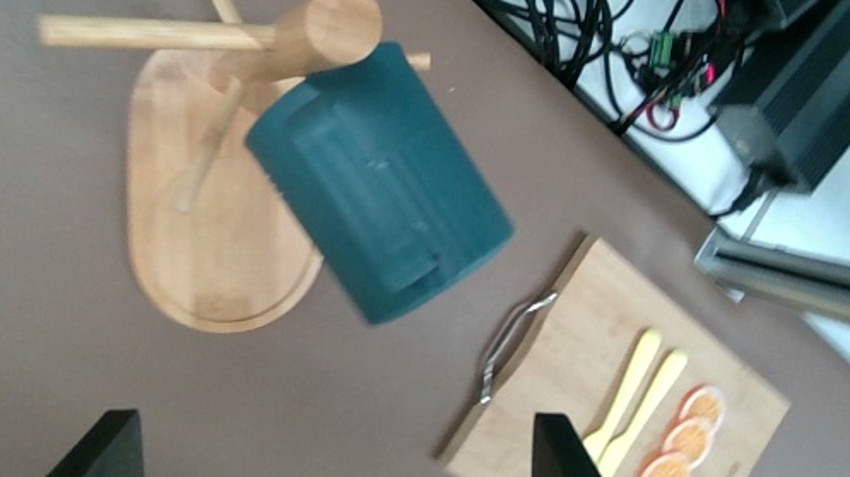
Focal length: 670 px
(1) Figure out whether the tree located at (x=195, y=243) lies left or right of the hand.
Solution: left
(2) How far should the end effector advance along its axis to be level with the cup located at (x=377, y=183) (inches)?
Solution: 3.1 inches
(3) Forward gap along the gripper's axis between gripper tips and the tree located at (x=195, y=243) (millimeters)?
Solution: 307 millimeters
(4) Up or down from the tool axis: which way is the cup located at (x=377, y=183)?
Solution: up
